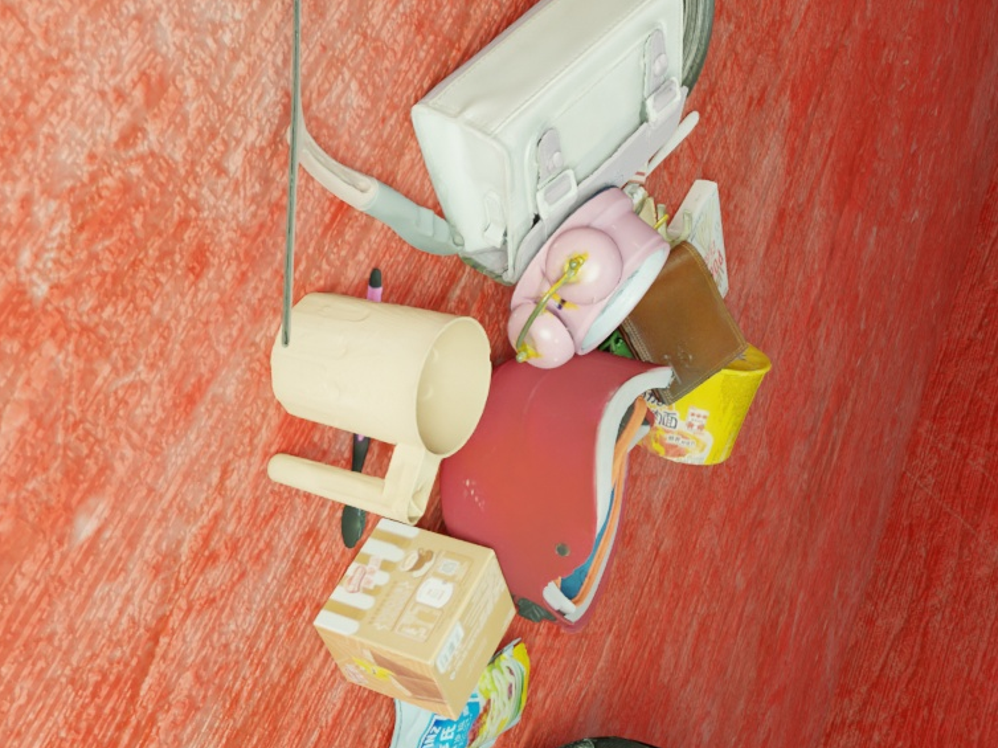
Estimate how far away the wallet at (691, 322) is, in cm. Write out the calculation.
Opposite edges: (669, 251), (729, 364)
True span ≈ 11.6 cm
Apparent span = √((729 − 669)² + (364 − 251)²) = 128 px
Focal length ≈ 1210 px
Depth = focal length × true span / apparent span = 1210 × 11.6 / 128 = 109.7 cm
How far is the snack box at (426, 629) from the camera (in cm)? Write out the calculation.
Opposite edges: (459, 540), (373, 690)
True span ≈ 11.9 cm
Apparent span = √((459 − 373)² + (690 − 540)²) = 173 px
Depth = focal length × true span / apparent span = 1210 × 11.9 / 173 = 83.2 cm
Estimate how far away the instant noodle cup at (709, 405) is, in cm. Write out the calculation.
Opposite edges: (750, 344), (693, 465)
True span ≈ 13.4 cm
Apparent span = √((750 − 693)² + (465 − 344)²) = 134 px
Depth = focal length × true span / apparent span = 1210 × 13.4 / 134 = 121.0 cm
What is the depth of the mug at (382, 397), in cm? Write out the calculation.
Opposite edges: (378, 302), (379, 516)
True span ≈ 12.7 cm
Apparent span = √((379 − 378)² + (516 − 302)²) = 214 px
Depth = focal length × true span / apparent span = 1210 × 12.7 / 214 = 71.8 cm
